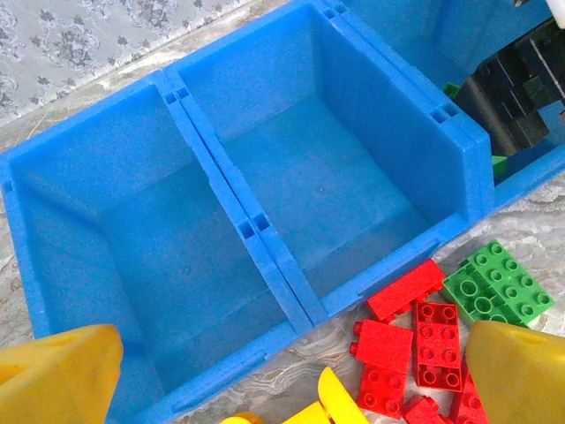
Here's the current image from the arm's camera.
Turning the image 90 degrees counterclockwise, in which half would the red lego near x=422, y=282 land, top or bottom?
top
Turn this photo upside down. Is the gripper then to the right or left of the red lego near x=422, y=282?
right
